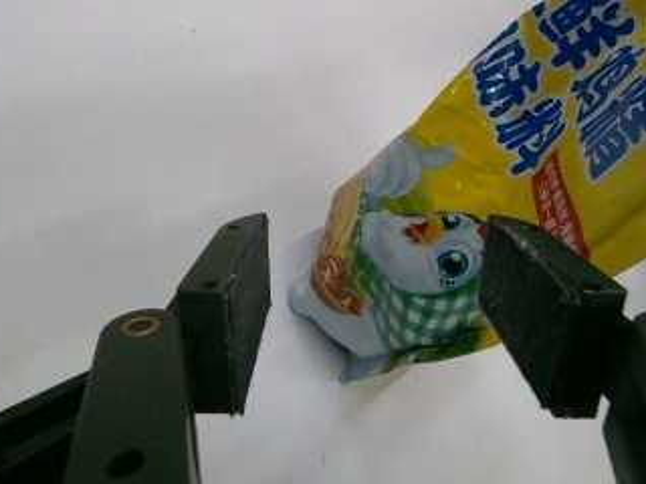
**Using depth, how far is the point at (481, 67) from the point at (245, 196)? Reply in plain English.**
Straight-line distance, the point at (481, 67) to the point at (245, 196): 4.7 inches.

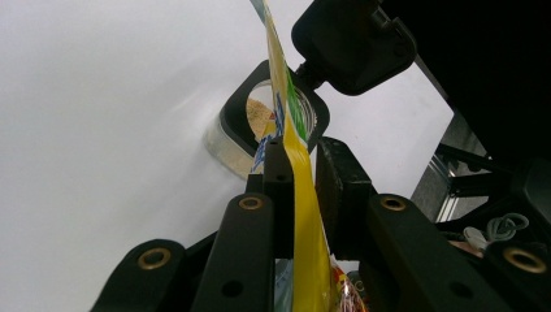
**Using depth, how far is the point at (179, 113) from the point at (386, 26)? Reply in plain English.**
Straight-line distance, the point at (179, 113) to the point at (386, 26): 7.3 inches.

